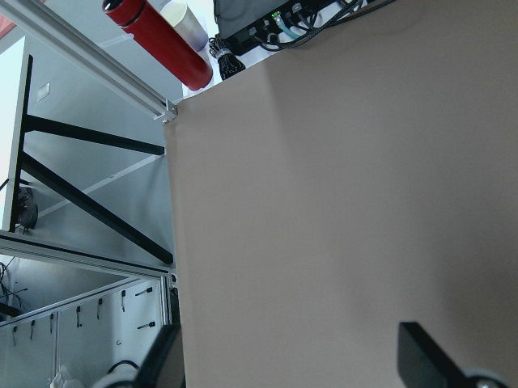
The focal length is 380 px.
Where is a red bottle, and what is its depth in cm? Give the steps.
Location: (137, 18)
Endpoints: (147, 51), (170, 26)
Size in pixels = √((170 - 147)² + (51 - 26)²) = 34 px
True size ≈ 5.7 cm
Depth = focal length · true size / size in pixels = 380 · 5.7 / 34 = 63.7 cm
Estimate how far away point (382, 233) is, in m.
0.450
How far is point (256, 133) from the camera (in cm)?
58.6
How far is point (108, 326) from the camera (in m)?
1.608
